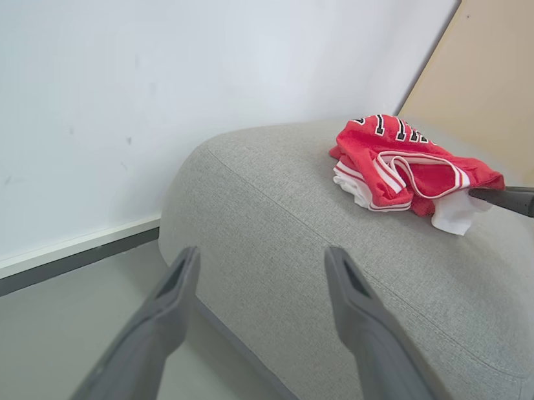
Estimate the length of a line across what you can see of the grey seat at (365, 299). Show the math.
Real size ~ 50.3 cm
Edge pixels: (167, 194), (533, 389)
Apparent size = sqrt((533 - 167)**2 + (389 - 194)**2) = 415 px
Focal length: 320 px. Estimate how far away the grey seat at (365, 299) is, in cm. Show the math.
Distance from the camera = focal length * real size / apparent size = 320 * 50.3 / 415 = 38.8 cm
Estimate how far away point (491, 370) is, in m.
0.307
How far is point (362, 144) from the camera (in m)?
0.420
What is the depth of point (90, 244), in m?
0.560
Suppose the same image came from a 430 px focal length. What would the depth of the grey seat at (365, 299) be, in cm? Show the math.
Distance from the camera = focal length * real size / apparent size = 430 * 50.3 / 415 = 52.1 cm
